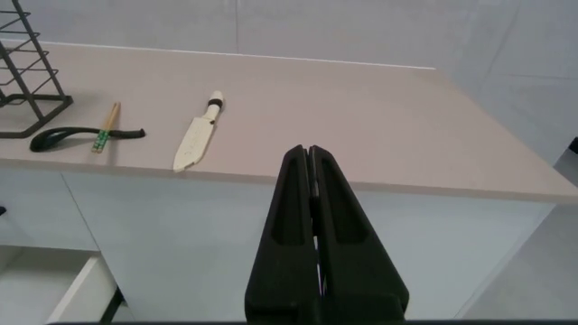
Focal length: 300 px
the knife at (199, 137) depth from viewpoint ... 0.49 m
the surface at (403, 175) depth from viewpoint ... 0.46 m
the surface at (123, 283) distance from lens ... 0.70 m
